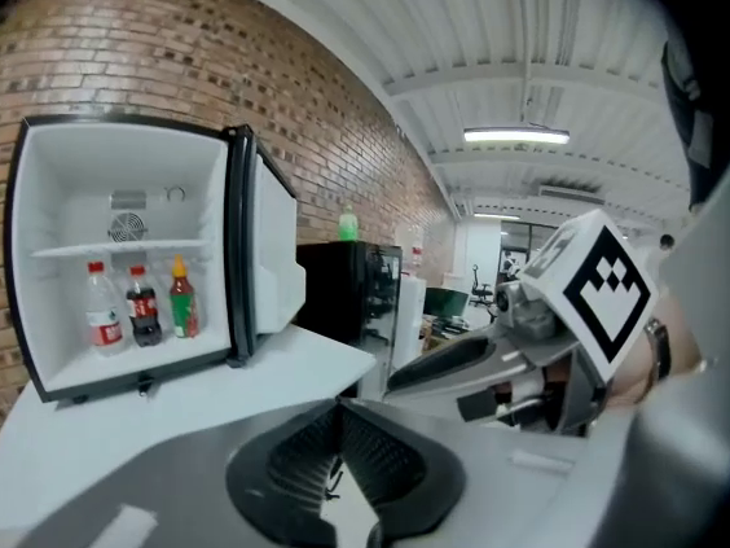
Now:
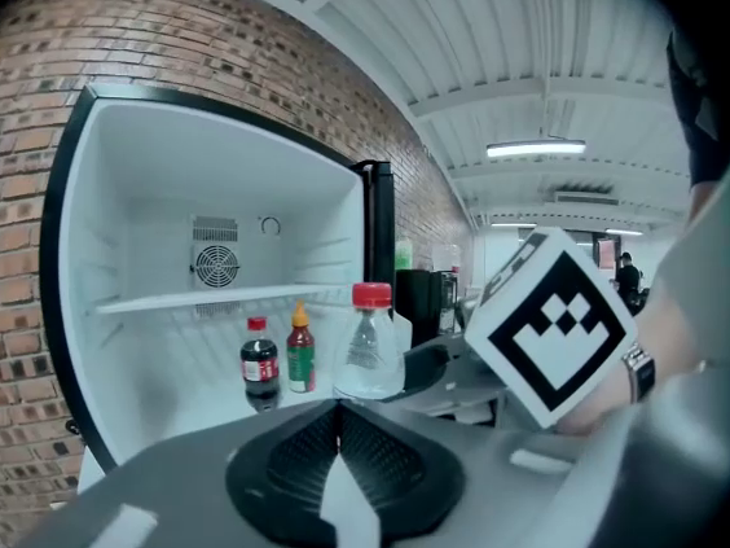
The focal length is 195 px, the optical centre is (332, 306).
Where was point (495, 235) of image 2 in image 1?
[477, 225]
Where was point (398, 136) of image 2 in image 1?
[361, 113]
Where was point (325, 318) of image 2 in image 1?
[206, 272]
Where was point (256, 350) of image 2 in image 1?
[137, 292]
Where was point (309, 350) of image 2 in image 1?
[186, 298]
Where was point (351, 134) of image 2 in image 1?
[298, 108]
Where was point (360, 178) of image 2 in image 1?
[226, 143]
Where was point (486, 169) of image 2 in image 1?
[467, 156]
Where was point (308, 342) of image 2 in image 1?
[186, 291]
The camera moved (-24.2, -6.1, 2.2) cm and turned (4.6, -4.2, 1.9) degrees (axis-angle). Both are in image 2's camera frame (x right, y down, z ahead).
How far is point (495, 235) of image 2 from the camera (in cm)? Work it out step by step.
Match in image 1: (477, 225)
Lens distortion: too large to triangulate
Estimated depth ≈ 430.8 cm
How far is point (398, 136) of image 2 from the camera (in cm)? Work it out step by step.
Match in image 1: (361, 113)
Lens distortion: too large to triangulate
Estimated depth ≈ 118.3 cm
